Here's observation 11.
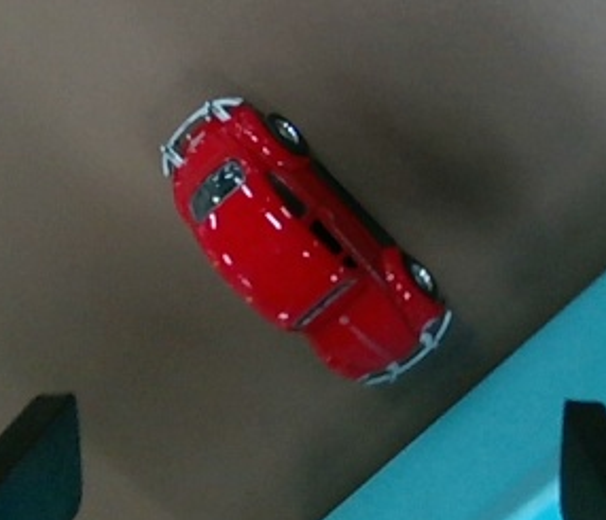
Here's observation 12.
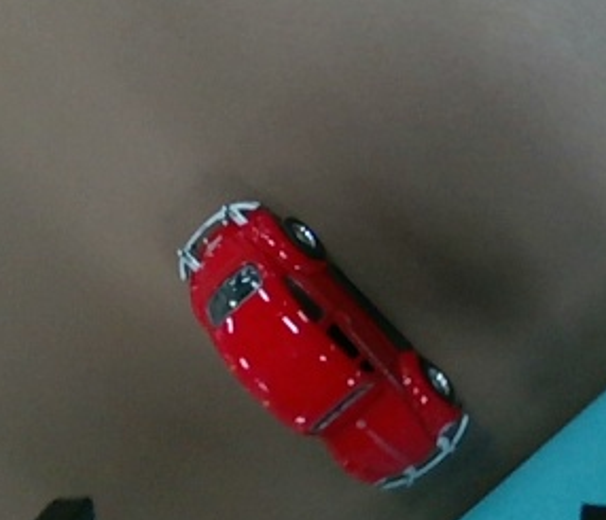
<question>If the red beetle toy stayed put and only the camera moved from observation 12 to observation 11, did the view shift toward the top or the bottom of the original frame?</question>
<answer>The bottom.</answer>
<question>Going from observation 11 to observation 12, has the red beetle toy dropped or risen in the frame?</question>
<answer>Dropped.</answer>
